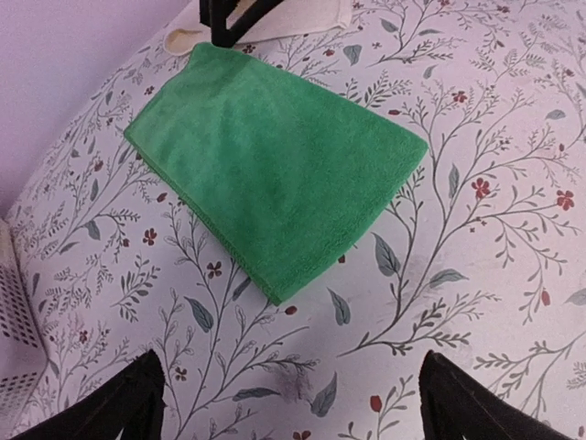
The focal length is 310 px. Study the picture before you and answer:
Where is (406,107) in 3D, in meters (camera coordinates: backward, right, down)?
(-0.239, 0.097, -0.090)

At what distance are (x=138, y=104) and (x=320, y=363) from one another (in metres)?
0.361

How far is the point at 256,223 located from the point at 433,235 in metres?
0.123

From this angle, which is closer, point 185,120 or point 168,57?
point 185,120

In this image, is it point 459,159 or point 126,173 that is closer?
point 459,159

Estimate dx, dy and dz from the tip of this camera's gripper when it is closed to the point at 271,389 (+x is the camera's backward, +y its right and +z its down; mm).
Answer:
(-94, -13, 65)

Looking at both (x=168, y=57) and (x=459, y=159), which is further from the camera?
(x=168, y=57)

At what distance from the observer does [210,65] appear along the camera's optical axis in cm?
31.1

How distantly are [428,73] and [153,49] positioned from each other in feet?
1.305

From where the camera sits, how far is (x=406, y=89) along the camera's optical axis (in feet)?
0.807

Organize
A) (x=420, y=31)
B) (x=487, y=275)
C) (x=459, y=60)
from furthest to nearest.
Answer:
(x=420, y=31)
(x=459, y=60)
(x=487, y=275)

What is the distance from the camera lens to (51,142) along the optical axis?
16.16 inches

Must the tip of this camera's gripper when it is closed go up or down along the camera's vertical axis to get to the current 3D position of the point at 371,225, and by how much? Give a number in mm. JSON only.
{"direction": "up", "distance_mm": 45}

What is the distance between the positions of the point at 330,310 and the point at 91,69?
1.686 feet

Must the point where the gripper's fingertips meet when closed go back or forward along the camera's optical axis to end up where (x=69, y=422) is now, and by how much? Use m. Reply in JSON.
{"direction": "back", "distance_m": 0.045}

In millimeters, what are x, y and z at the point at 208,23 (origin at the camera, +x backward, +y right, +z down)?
(-222, -69, -161)

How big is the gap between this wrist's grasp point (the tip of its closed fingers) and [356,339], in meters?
0.105

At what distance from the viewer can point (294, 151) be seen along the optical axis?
233 millimetres

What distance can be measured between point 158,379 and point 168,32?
412 mm

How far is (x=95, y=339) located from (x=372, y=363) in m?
0.247

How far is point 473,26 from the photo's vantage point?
0.255 meters

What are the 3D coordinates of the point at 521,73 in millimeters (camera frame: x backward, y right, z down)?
(-219, 218, -134)

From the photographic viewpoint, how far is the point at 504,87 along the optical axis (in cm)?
21.9

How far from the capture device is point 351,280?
20.2 centimetres

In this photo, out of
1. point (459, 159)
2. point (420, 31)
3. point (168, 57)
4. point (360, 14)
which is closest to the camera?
point (459, 159)

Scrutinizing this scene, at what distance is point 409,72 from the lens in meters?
0.252

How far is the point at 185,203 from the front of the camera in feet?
0.877
